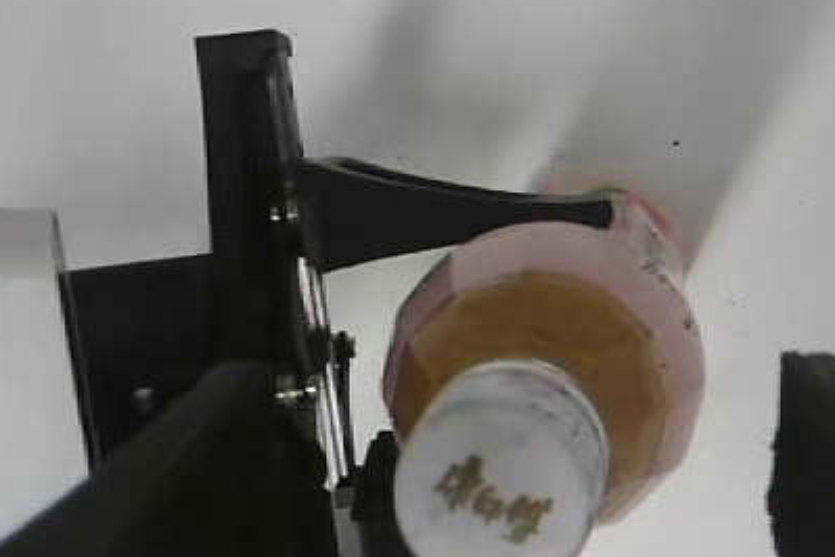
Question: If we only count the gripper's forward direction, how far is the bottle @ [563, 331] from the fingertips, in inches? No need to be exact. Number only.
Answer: 2

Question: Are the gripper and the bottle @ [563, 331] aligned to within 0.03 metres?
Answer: Yes

